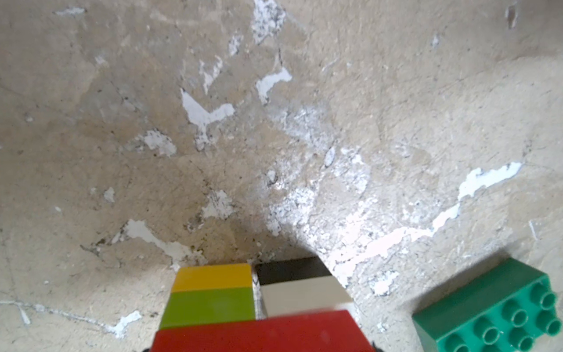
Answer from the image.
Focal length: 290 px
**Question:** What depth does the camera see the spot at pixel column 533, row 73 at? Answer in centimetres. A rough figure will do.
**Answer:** Close to 15 centimetres.

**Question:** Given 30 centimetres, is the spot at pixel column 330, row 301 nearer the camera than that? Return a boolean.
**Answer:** true

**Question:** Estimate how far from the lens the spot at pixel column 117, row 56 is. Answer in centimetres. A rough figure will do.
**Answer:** 11 centimetres or so.

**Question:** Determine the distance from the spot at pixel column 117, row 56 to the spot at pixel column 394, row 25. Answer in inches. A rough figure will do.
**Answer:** Roughly 4 inches in a straight line.

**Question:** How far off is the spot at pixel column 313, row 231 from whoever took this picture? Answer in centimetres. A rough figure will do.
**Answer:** About 14 centimetres from the camera.

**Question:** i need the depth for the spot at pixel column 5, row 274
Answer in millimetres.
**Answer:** About 114 millimetres.

